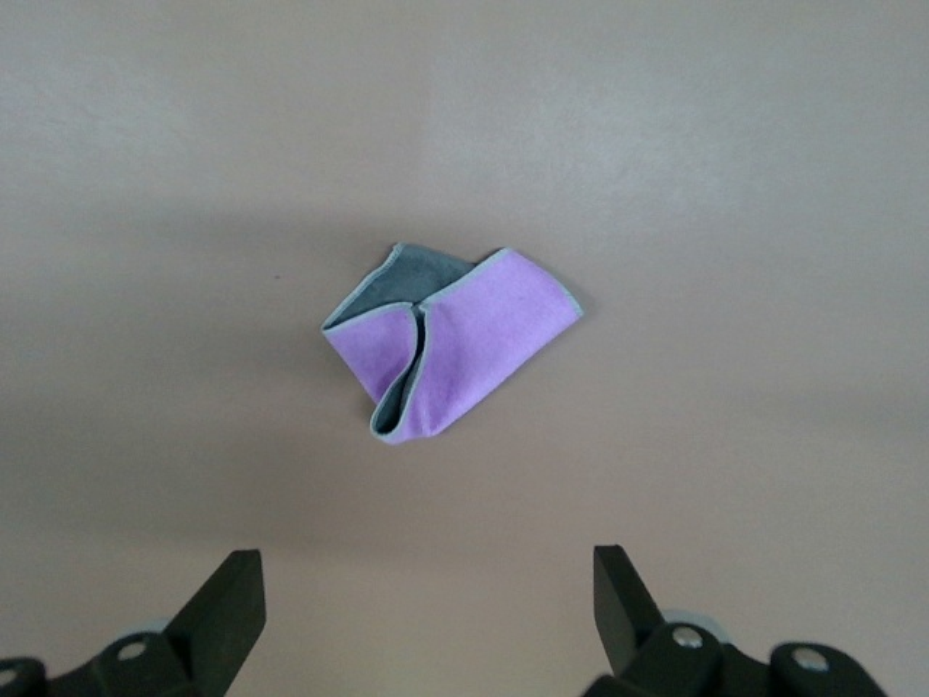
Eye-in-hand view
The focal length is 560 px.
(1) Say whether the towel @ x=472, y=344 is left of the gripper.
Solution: no
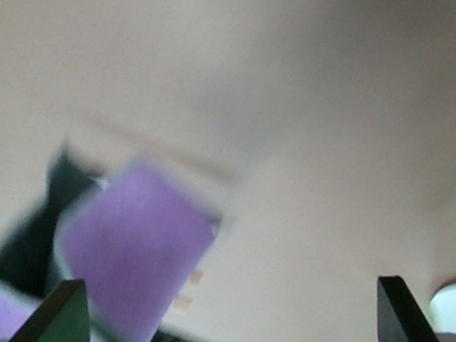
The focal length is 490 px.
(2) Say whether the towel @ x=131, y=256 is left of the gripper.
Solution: yes
